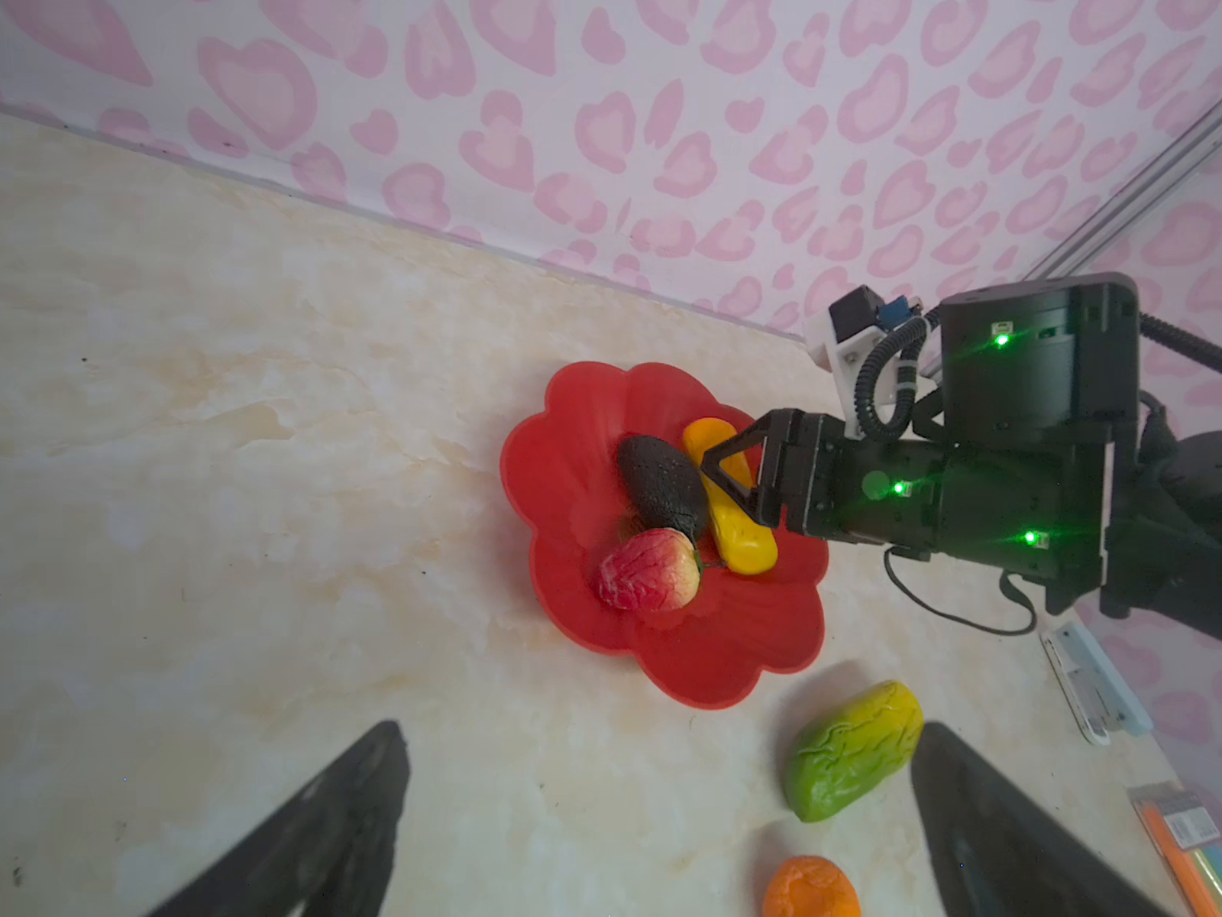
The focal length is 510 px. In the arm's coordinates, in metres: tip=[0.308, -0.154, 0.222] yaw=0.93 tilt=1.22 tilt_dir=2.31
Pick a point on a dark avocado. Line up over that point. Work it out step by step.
Dark avocado: pixel (661, 475)
Where the gripper would land: (443, 864)
Offset right in the image ≈ 0.091 m
Offset up in the image ≈ 0.210 m
Image right, in the arm's axes = (cos(yaw), sin(yaw)) = (cos(0.93), sin(0.93)) = (0.598, 0.802)
Image up, in the arm's axes = (-sin(yaw), cos(yaw)) = (-0.802, 0.598)
Move = offset right × image right + offset up × image up = 0.091 × (0.598, 0.802) + 0.210 × (-0.802, 0.598) = (-0.114, 0.199) m
Target = tip + move = (0.308, -0.154) + (-0.114, 0.199) = (0.194, 0.045) m
Distance to move = √((-0.114)² + 0.199²) = 0.229 m
Lined up before moving (within 0.02 m)? 0.229 ≥ 0.02, so no
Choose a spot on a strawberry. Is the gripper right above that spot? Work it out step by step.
Strawberry: pixel (651, 571)
Where the gripper would land: (443, 864)
Offset right in the image ≈ 0.085 m
Offset up in the image ≈ 0.140 m
Image right, in the arm's axes = (cos(yaw), sin(yaw)) = (cos(0.93), sin(0.93)) = (0.598, 0.802)
Image up, in the arm's axes = (-sin(yaw), cos(yaw)) = (-0.802, 0.598)
Move = offset right × image right + offset up × image up = 0.085 × (0.598, 0.802) + 0.140 × (-0.802, 0.598) = (-0.061, 0.152) m
Target = tip + move = (0.308, -0.154) + (-0.061, 0.152) = (0.247, -0.002) m
Distance to move = √((-0.061)² + 0.152²) = 0.164 m
Lined up (within 0.02 m)? 0.164 ≥ 0.02, so no
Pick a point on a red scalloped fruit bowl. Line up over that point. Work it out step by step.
Red scalloped fruit bowl: pixel (752, 628)
Where the gripper would land: (443, 864)
Offset right in the image ≈ 0.177 m
Offset up in the image ≈ 0.129 m
Image right, in the arm's axes = (cos(yaw), sin(yaw)) = (cos(0.93), sin(0.93)) = (0.598, 0.802)
Image up, in the arm's axes = (-sin(yaw), cos(yaw)) = (-0.802, 0.598)
Move = offset right × image right + offset up × image up = 0.177 × (0.598, 0.802) + 0.129 × (-0.802, 0.598) = (0.002, 0.219) m
Target = tip + move = (0.308, -0.154) + (0.002, 0.219) = (0.310, 0.065) m
Distance to move = √(0.002² + 0.219²) = 0.219 m
Lined up before moving (within 0.02 m)? 0.219 ≥ 0.02, so no
